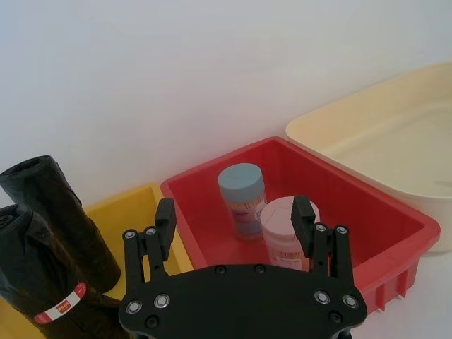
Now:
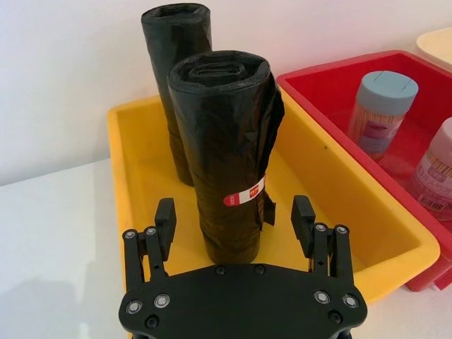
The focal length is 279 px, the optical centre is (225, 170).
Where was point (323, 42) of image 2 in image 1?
[207, 143]
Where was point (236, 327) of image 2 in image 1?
on the gripper
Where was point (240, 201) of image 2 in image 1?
[52, 318]
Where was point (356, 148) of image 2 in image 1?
[193, 243]
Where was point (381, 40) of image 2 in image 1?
[266, 129]
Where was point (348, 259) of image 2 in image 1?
on the gripper
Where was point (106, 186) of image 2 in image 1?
hidden
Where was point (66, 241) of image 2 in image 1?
out of view
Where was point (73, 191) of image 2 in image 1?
out of view
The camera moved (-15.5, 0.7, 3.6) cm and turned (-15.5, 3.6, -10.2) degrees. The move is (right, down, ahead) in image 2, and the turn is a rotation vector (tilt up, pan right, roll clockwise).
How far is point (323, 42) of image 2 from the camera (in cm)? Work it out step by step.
Match in image 1: (207, 143)
Lens distortion: small
Without the rotation = (207, 143) rotated by (15.5, -3.6, 10.2) degrees = (200, 58)
Shift in x = 200 - 323 = -123 px
Pixels from centre = 200 - 225 = -25 px
Depth = (focal length * move right - pixels from centre * move ahead) / shift = (279 * (-15.5) - (-25) * 3.6) / (-123) = (-4324.5 - (-90)) / (-123) = -4234.5 / (-123) = 34.4 cm
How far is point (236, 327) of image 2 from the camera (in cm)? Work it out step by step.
Match in image 1: it moves with the camera, so can't triangulate
Depth by eye: about 9.3 cm
